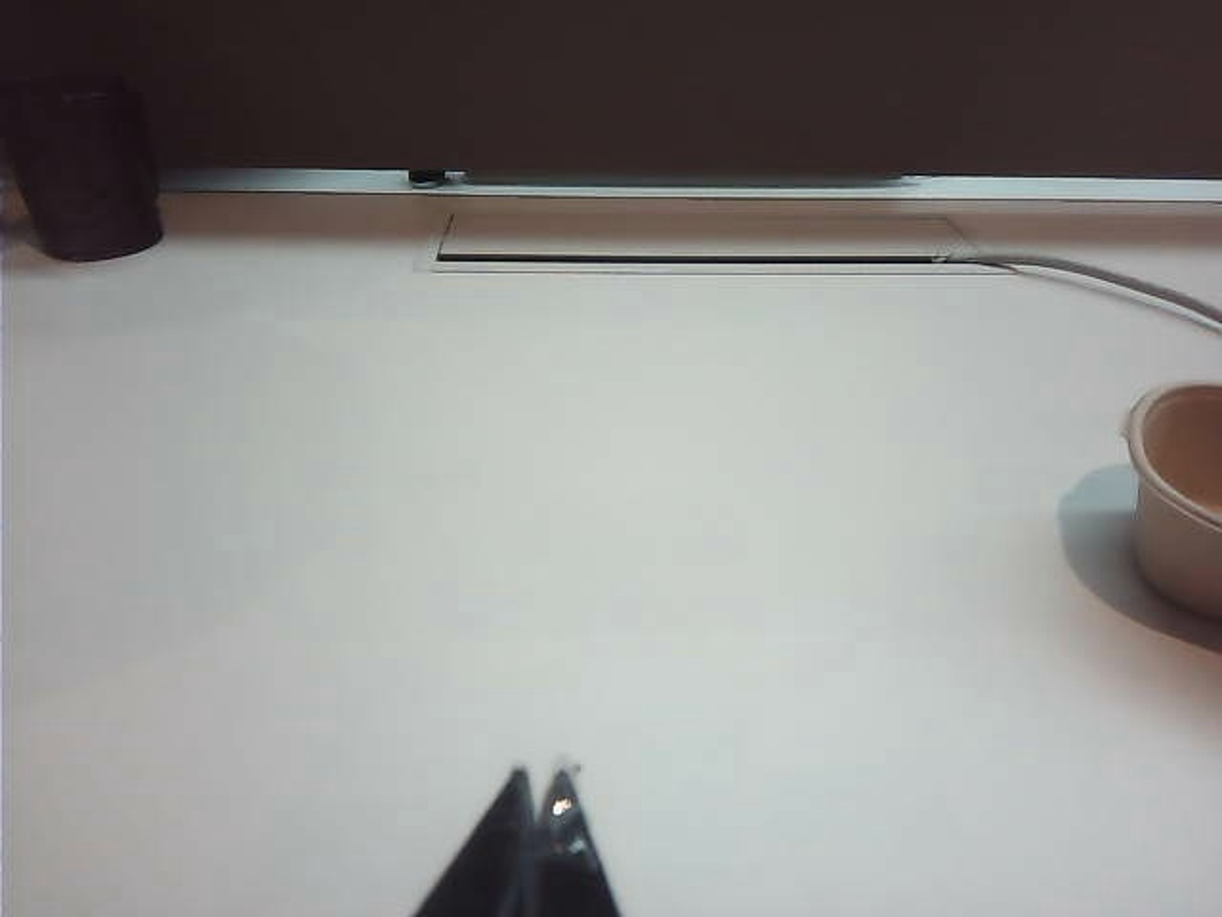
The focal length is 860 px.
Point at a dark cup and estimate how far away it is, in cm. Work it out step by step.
Location: (73, 132)
Edge pixels: (64, 79), (101, 258)
Size in the image = sqrt((101 - 64)**2 + (258 - 79)**2) = 183 px
Real size ~ 11.0 cm
Distance from the camera = focal length * real size / size in the image = 860 * 11.0 / 183 = 51.7 cm
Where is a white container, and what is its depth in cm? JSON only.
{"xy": [1173, 430], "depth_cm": 34.6}
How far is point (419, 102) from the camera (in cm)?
61.9
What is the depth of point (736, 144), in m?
0.642
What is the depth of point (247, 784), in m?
0.245
